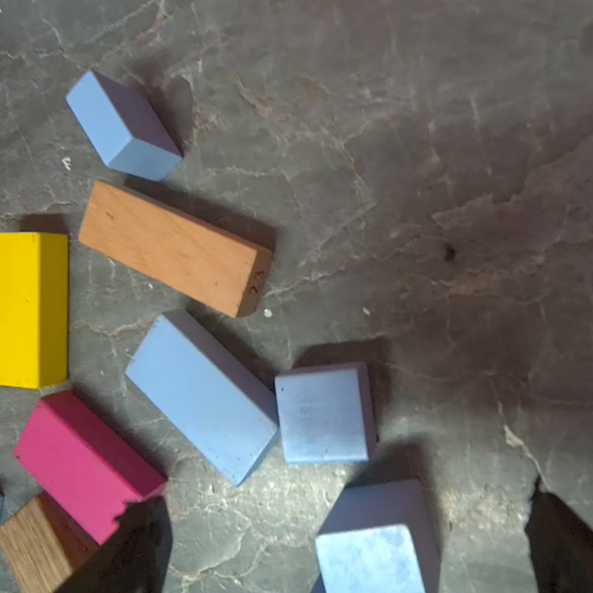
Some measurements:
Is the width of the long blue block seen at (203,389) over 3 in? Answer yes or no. no
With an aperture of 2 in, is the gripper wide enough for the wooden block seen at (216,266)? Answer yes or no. yes
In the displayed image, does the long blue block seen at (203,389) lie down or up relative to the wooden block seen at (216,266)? down
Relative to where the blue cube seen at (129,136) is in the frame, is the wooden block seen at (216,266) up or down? down
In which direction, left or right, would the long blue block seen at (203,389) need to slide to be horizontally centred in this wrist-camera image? right
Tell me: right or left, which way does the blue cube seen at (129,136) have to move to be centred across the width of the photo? right
